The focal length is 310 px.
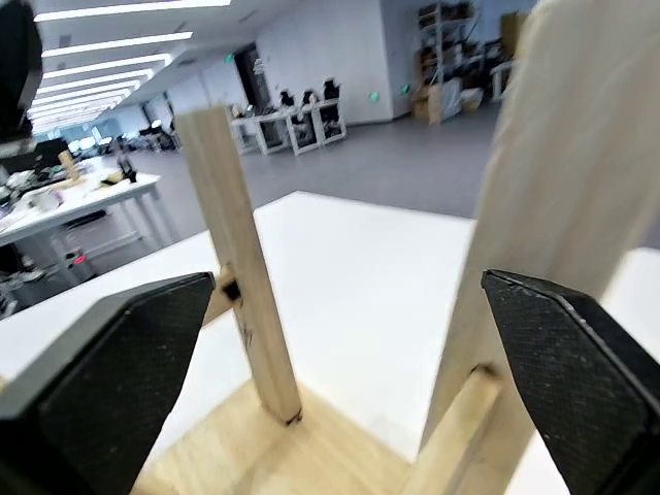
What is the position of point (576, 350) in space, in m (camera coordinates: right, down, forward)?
(0.045, 0.017, 0.060)

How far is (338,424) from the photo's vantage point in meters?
0.25

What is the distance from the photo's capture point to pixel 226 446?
252 millimetres

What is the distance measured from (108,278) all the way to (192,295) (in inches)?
28.83

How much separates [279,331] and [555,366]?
0.627 ft

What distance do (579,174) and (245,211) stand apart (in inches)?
6.17

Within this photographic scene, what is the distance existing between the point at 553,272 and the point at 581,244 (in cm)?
1.0

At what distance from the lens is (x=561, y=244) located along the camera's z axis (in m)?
0.09

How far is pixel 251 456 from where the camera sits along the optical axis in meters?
0.24

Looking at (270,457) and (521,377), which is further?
(270,457)

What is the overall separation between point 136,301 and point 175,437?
0.940 ft

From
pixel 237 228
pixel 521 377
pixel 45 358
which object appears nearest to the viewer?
pixel 45 358

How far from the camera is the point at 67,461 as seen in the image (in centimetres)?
4.9

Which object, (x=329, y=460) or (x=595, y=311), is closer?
(x=595, y=311)

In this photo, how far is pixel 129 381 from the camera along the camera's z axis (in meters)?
0.06

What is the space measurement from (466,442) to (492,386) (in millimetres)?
22

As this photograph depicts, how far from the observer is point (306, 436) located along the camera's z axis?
0.802 ft

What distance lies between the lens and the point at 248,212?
0.608ft

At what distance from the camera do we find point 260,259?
0.660 ft

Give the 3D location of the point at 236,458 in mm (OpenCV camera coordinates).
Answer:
(-82, 150, 241)

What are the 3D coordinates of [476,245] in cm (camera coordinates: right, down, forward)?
(4.3, -0.5, 10.0)

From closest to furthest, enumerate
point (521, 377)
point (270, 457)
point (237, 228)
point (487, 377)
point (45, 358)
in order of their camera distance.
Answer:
point (45, 358) < point (521, 377) < point (487, 377) < point (237, 228) < point (270, 457)

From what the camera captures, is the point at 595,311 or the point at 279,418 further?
the point at 279,418
